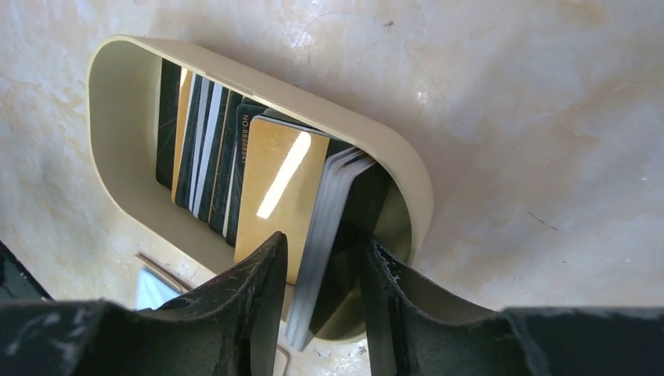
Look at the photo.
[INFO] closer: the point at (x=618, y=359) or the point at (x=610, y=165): the point at (x=618, y=359)
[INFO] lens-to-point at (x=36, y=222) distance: 36.2 cm
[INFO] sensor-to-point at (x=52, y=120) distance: 28.5 cm
